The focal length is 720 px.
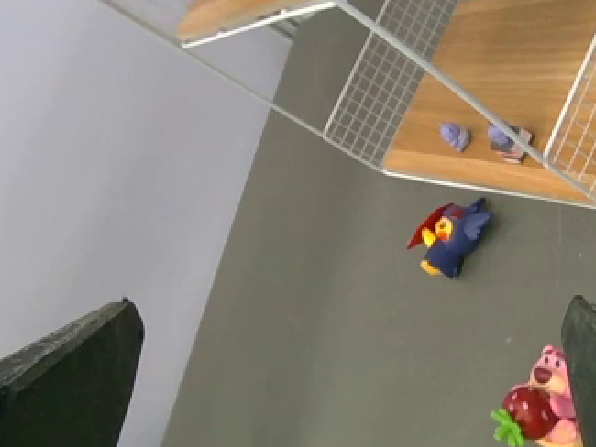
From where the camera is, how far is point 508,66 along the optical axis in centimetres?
60.4

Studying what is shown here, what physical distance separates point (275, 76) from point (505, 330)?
73.4cm

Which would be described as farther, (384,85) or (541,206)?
(384,85)

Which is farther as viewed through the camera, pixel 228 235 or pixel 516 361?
pixel 228 235

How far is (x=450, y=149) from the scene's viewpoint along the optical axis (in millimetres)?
628

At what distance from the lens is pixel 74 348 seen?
0.397ft

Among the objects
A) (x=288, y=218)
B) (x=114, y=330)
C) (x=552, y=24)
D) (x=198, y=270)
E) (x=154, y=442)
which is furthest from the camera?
(x=198, y=270)

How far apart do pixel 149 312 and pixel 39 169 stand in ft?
0.750

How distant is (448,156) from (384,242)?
0.107 metres

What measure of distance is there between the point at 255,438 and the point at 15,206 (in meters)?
0.423

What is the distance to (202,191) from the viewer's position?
1033 millimetres

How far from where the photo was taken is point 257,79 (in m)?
1.115

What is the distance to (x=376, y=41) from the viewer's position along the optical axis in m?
0.863

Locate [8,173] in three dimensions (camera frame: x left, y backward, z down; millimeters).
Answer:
(352, -914, -62)

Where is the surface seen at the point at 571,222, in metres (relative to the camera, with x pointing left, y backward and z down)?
(-0.194, -0.493, -0.001)

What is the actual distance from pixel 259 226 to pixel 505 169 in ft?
1.462

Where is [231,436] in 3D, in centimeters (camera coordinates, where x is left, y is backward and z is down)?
(6.9, -78.0, 22.9)

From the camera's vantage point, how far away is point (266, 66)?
1.125 m

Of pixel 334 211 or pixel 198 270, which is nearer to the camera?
pixel 334 211

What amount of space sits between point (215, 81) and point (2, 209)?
34.9 cm

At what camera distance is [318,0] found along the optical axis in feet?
1.218

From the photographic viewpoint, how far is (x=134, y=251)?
975 millimetres

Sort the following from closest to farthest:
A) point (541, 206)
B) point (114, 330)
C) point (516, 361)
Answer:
point (114, 330) < point (516, 361) < point (541, 206)
